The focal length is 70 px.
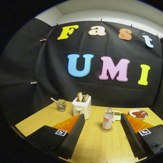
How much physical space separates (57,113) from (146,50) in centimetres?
135.1

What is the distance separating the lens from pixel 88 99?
0.572 metres

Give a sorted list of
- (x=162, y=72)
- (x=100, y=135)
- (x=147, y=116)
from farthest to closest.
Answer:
(x=162, y=72) > (x=147, y=116) > (x=100, y=135)

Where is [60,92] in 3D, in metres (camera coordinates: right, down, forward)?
(-0.262, 0.145, 0.887)

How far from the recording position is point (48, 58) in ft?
2.943

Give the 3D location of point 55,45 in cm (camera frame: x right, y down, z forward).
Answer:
(-41.8, -56.6, 87.9)

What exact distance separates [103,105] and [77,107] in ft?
1.489

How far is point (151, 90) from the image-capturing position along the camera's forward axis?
0.664 metres

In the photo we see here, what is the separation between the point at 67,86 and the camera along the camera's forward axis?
0.863 m

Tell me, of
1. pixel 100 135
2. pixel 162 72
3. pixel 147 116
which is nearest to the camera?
pixel 100 135

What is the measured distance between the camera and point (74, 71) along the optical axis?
0.838m

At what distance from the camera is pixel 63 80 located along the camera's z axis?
86.6 cm

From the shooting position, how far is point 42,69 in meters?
0.924

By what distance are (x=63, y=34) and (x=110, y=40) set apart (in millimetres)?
668

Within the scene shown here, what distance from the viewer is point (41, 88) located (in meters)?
0.940

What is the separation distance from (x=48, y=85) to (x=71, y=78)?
0.337m

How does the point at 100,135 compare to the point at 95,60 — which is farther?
the point at 95,60

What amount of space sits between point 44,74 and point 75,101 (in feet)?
2.182

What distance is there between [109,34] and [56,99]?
1.159 m

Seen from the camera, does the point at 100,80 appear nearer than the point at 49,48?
Yes

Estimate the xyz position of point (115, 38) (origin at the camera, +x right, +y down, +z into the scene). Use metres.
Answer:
(0.380, -0.649, 0.717)

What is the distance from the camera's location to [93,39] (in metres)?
0.776
